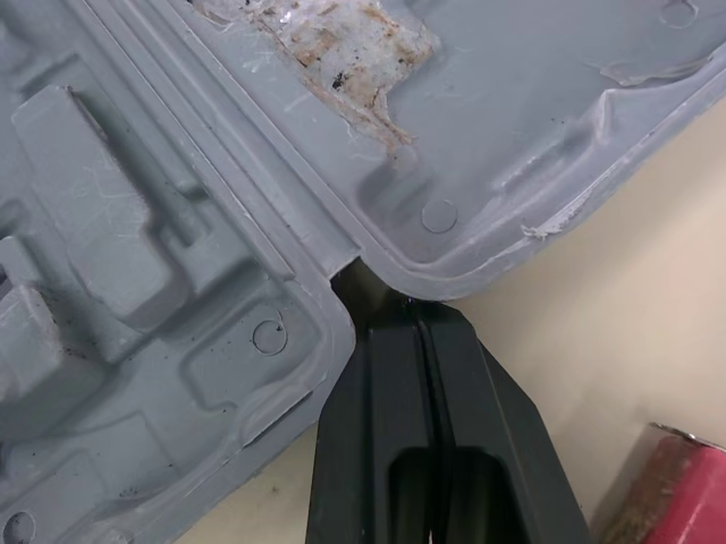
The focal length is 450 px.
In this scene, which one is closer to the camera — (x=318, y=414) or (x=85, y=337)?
(x=318, y=414)

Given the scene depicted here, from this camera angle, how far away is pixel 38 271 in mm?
102

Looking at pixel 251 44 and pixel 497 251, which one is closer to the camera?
pixel 497 251

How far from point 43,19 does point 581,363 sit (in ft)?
0.54

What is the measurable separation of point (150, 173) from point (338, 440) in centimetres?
7.8

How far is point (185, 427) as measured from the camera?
9.9 centimetres

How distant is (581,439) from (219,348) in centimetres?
8.2

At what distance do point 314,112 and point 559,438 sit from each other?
0.09m

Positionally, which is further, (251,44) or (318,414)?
(251,44)

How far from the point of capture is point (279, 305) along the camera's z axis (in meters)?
0.10

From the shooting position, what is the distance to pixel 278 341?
3.84 inches

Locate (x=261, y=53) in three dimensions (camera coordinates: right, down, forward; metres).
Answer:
(-0.024, -0.050, 0.102)

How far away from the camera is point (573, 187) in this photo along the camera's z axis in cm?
8.3

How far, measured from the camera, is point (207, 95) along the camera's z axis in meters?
0.10

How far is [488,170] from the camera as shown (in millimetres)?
98

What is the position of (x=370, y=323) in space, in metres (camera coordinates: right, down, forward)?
(0.001, 0.009, 0.081)

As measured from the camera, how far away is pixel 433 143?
0.10 m

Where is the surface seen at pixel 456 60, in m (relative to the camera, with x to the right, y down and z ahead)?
(0.022, -0.051, 0.106)

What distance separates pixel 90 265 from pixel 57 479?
0.05 meters

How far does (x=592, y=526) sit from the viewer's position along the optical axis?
0.09 meters

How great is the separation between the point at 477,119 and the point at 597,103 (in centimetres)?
2.5
